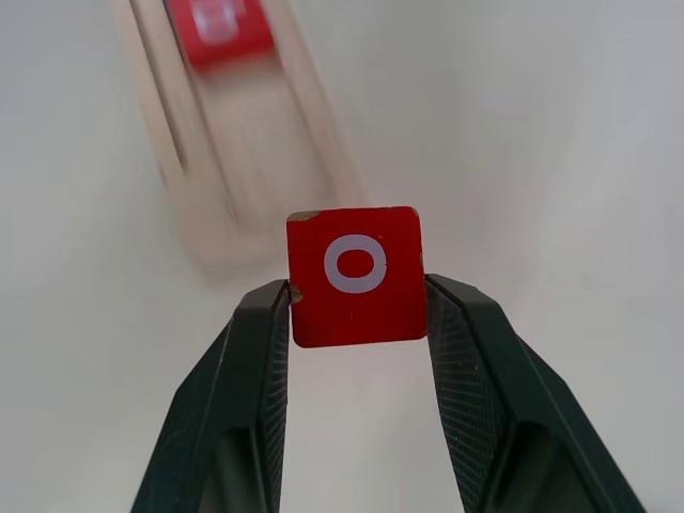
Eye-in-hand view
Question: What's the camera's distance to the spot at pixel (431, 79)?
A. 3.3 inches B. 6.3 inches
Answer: B

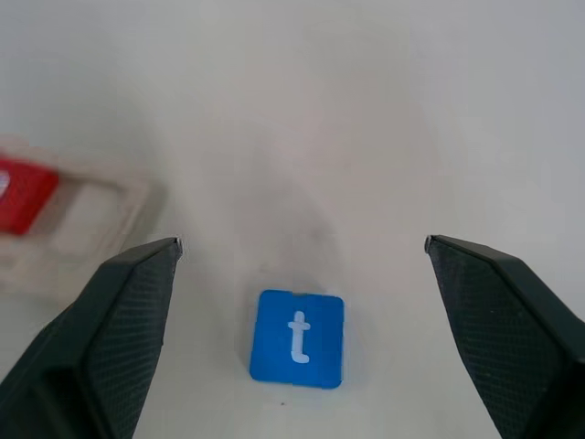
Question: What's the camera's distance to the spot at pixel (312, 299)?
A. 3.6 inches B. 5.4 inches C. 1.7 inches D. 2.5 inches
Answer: B

